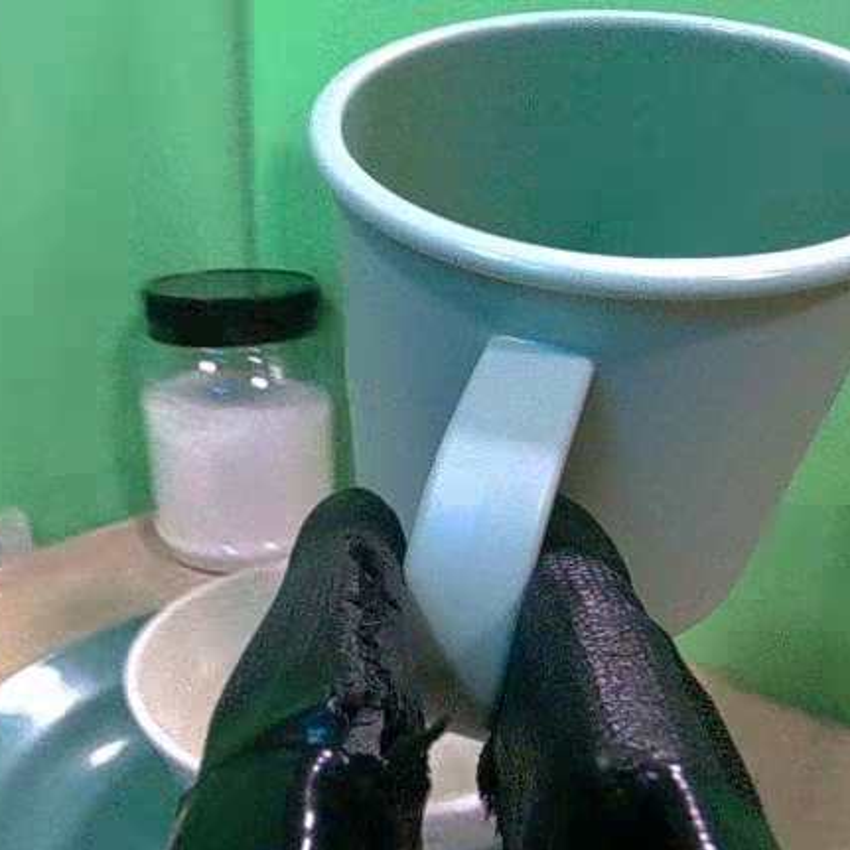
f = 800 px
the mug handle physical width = 0.012 m
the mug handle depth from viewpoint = 0.073 m
